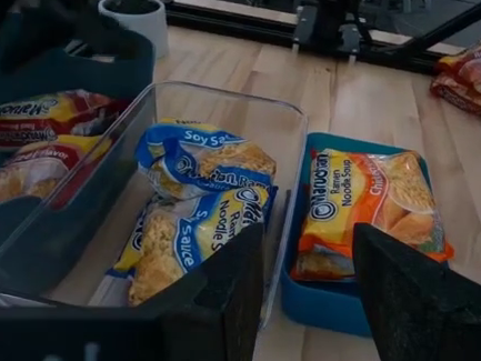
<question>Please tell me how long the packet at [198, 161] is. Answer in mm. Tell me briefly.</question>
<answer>Approximately 114 millimeters.</answer>
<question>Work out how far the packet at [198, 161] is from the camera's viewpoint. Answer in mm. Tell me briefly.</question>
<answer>Depth: 298 millimeters.</answer>
